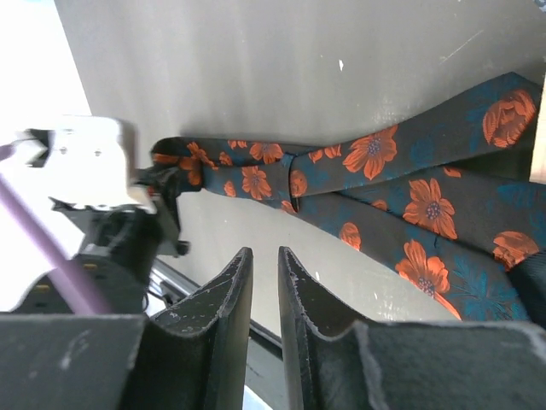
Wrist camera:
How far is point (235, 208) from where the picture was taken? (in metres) 0.385 metres
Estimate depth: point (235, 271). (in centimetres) 11.0 centimetres
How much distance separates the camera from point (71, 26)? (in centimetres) 56.5 centimetres
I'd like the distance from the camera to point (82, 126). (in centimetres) 18.7 centimetres
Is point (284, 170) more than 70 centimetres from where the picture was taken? nope
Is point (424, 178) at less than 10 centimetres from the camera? nope
